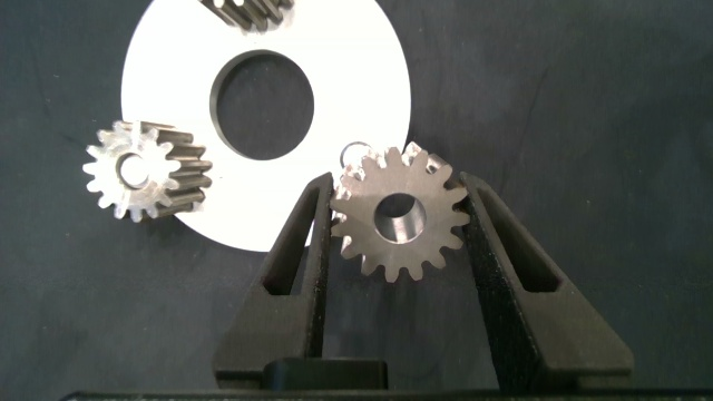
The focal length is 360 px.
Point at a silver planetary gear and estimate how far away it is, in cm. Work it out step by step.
Position in the image: (147, 168)
Edges: (147, 123), (147, 215)
Size in pixels = 215 - 123 = 92 px
Physical size ≈ 3.9 cm
Distance from the camera = focal length * physical size / size in pixels = 360 * 3.9 / 92 = 15.3 cm
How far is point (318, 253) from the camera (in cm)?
8.7
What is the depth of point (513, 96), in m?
0.166
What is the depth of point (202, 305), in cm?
19.2
